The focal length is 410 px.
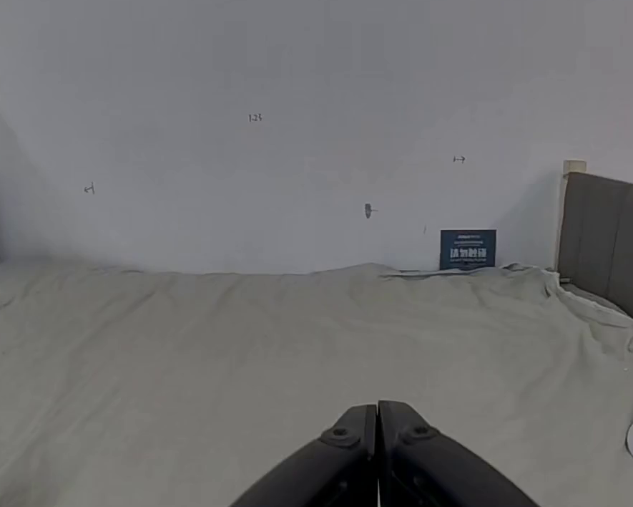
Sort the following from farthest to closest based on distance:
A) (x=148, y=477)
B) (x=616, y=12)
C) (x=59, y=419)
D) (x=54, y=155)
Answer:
(x=54, y=155) > (x=616, y=12) > (x=59, y=419) > (x=148, y=477)

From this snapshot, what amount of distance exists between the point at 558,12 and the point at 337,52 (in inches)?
27.92

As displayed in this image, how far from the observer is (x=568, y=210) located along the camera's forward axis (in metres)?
0.982

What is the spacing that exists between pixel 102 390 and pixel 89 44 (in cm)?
118.4

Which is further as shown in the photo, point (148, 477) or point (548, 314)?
point (548, 314)

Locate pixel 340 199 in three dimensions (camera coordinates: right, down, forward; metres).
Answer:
(0.069, -0.161, 1.209)

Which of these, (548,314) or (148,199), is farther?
(148,199)

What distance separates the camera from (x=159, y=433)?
0.530 m

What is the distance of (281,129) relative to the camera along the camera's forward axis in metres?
1.177

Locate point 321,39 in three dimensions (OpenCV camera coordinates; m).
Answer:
(-0.002, -0.626, 1.088)

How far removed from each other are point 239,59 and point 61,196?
2.759 ft

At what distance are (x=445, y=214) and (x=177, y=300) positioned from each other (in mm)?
803

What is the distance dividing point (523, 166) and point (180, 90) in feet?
3.595

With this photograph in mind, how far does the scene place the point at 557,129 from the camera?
1050 millimetres

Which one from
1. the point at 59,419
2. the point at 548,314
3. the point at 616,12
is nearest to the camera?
the point at 59,419

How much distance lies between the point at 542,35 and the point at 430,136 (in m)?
0.486

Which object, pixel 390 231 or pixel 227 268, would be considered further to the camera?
pixel 227 268

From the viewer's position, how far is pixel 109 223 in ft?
4.401

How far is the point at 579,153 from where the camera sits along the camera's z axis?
1.057 metres

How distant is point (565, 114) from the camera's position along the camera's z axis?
40.68 inches

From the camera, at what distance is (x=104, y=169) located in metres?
1.292

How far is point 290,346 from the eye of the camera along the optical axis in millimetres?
770

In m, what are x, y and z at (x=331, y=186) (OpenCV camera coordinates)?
(0.043, -0.199, 1.203)
